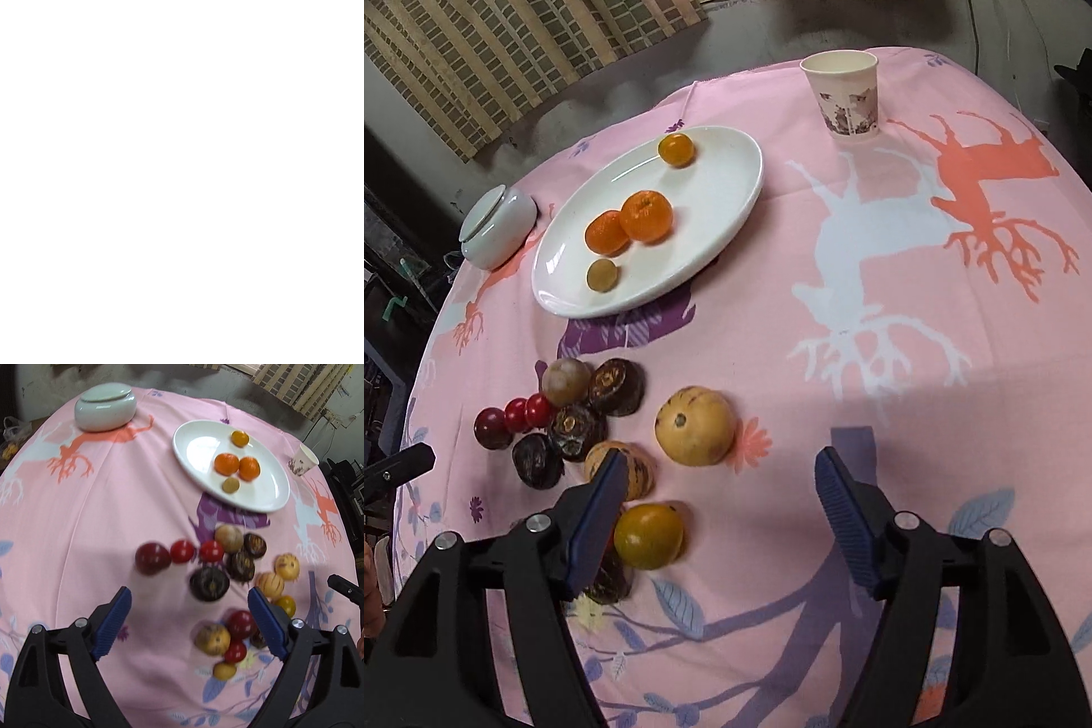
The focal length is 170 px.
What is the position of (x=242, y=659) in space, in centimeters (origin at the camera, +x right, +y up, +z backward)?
(7.3, -14.0, -16.9)

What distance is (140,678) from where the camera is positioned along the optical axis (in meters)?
0.153

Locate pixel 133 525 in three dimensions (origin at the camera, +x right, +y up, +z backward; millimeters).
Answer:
(-64, 27, -219)

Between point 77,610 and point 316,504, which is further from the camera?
point 316,504

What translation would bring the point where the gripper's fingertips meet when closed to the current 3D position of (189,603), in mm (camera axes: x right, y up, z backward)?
(4, -39, -72)

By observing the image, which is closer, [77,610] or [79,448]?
[77,610]

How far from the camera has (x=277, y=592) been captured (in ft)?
0.657

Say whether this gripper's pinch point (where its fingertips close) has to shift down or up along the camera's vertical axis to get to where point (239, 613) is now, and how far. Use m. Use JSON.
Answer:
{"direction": "down", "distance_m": 0.049}

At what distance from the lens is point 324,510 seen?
35.2cm

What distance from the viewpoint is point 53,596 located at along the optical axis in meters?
0.159

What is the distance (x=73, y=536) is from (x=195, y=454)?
0.253 meters

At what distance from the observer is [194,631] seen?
0.630ft

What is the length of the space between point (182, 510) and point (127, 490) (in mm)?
86

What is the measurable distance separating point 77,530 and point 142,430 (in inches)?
9.55

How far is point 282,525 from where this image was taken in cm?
29.3

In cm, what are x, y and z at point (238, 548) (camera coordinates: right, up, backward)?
(7.5, -0.3, -22.0)

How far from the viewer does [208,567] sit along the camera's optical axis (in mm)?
205

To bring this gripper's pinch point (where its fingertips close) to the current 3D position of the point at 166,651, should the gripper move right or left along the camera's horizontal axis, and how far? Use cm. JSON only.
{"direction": "left", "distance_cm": 2.5}

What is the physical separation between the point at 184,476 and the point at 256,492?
141mm

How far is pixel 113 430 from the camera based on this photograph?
27.9 centimetres

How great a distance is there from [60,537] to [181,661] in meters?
0.217

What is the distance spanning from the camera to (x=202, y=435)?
316 millimetres

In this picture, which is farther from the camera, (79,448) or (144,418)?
(144,418)

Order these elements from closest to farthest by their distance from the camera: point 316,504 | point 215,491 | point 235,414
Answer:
point 215,491 → point 316,504 → point 235,414

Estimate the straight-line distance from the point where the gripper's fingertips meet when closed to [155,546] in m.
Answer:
0.071

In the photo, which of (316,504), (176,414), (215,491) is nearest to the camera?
(215,491)

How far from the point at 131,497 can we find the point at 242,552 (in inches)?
6.72
